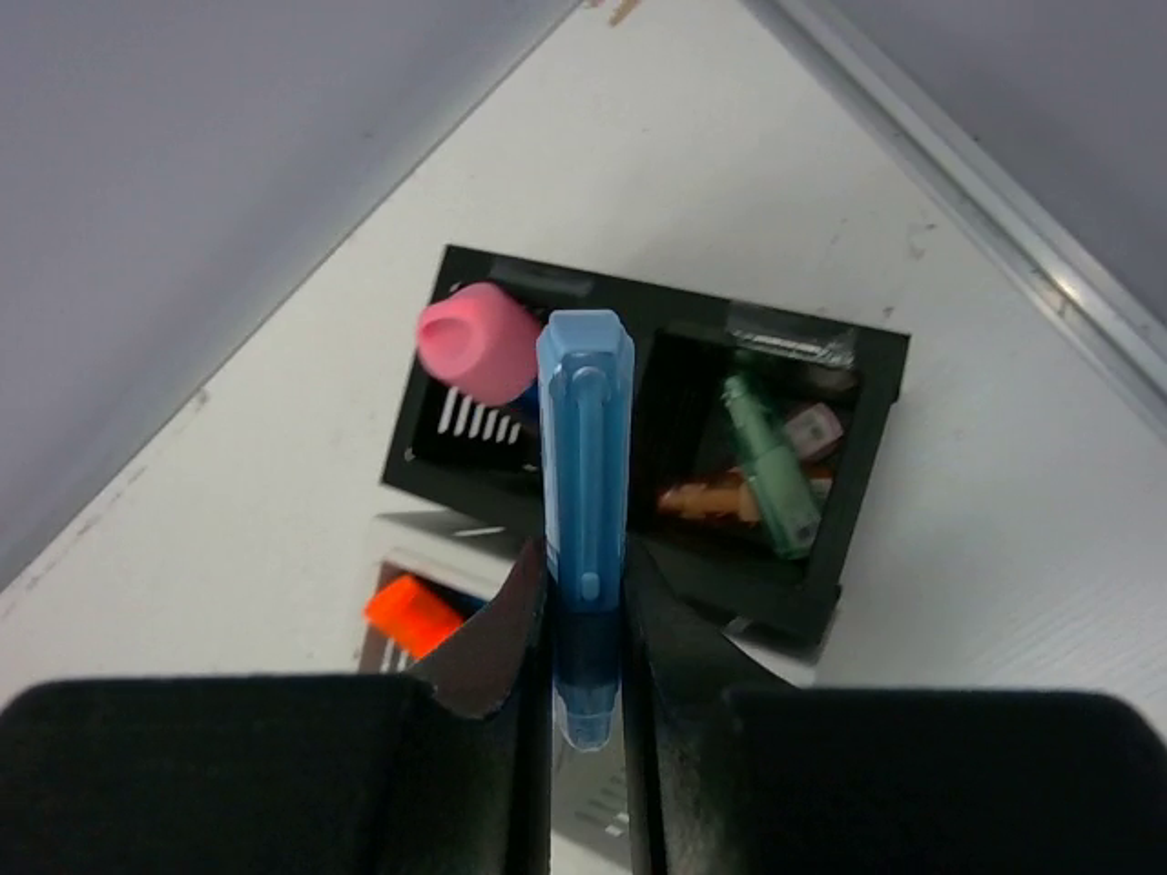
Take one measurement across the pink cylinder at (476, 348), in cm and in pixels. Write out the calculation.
Actual span ~ 4.1 cm
Edges: (447, 385), (515, 301)
Span in pixels = sqrt((515 - 447)**2 + (385 - 301)**2) = 108 px
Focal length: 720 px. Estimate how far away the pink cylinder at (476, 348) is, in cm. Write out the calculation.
Depth = focal length * actual span / span in pixels = 720 * 4.1 / 108 = 27.3 cm
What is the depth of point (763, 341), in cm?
25.1
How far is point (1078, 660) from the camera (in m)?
0.32
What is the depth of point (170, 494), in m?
0.53
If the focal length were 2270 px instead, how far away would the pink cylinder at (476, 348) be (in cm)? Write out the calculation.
Depth = focal length * actual span / span in pixels = 2270 * 4.1 / 108 = 86.2 cm
